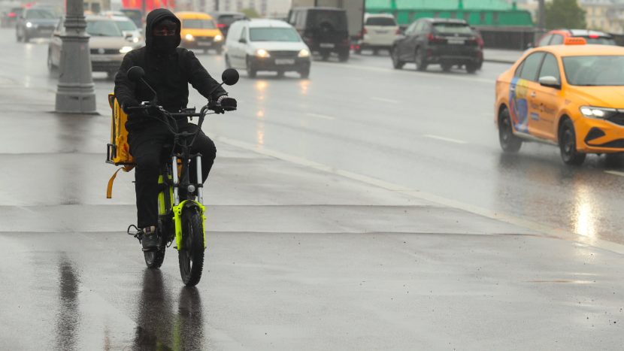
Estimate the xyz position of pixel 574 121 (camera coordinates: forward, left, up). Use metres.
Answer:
(15.20, -3.06, 0.63)

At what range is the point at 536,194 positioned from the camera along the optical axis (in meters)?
12.9

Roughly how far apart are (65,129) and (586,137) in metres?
6.79

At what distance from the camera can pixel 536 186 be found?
44.4ft

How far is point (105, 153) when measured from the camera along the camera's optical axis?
47.8 feet

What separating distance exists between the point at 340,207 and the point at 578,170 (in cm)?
471

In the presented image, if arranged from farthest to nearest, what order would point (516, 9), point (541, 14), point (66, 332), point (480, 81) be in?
point (516, 9) > point (541, 14) > point (480, 81) > point (66, 332)

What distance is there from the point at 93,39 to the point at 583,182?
1970cm

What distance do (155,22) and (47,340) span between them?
8.05ft

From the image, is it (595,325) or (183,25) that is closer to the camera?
(595,325)

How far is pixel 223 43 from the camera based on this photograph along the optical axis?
207 ft

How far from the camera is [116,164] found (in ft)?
27.1

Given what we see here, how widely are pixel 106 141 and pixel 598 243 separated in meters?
7.74

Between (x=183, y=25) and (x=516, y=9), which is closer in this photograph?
(x=183, y=25)

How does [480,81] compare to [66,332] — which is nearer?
[66,332]

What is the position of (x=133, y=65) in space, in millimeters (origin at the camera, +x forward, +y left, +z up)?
(8047, 1102, 677)

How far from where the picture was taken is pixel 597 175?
14.6m

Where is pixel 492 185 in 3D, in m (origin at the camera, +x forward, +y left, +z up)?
(13.62, -1.89, -0.10)

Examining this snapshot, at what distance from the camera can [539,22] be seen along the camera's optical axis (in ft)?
172

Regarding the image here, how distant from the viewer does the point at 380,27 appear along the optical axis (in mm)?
56250

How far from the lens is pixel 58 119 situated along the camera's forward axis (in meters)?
18.6

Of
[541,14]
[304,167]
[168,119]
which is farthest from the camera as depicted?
[541,14]

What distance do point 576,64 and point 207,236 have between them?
7.98 m
